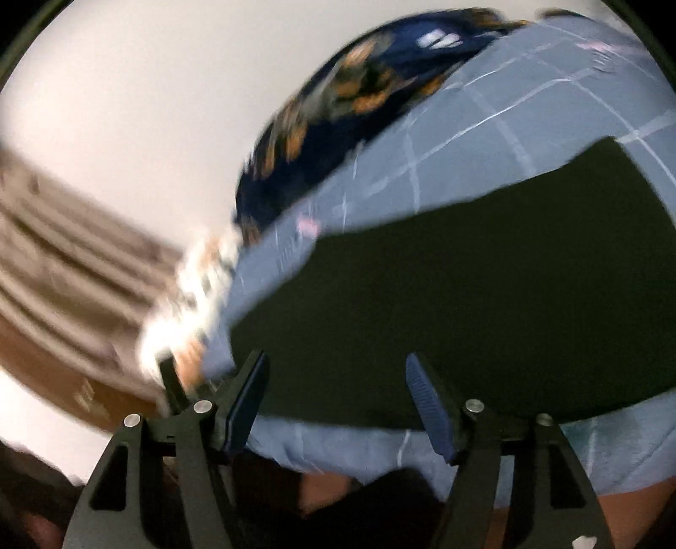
[request] Out of the spot at pixel (297, 178) and the spot at pixel (535, 341), which is closer in?
Options: the spot at pixel (297, 178) | the spot at pixel (535, 341)
[reply] the spot at pixel (535, 341)
[request] Out of the spot at pixel (328, 185) and the spot at pixel (305, 374), which is closer in?
Options: the spot at pixel (328, 185) | the spot at pixel (305, 374)
[reply] the spot at pixel (305, 374)
[request] Out of the spot at pixel (350, 297) and the spot at pixel (405, 110), which is closer in?
Options: the spot at pixel (405, 110) | the spot at pixel (350, 297)
[reply] the spot at pixel (350, 297)
[request] Is distance camera to the spot at pixel (504, 328) smaller than 30 cm?
Options: Yes | No
[reply] Yes
